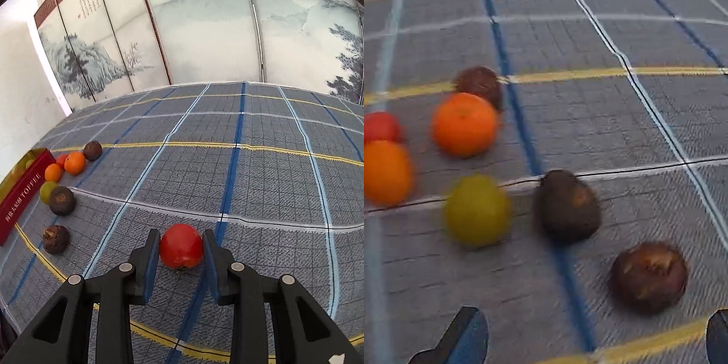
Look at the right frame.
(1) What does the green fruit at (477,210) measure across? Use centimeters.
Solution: 3.6 centimeters
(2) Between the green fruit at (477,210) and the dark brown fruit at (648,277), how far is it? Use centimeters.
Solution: 9.0 centimeters
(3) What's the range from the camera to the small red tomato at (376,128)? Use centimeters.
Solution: 21.3 centimeters
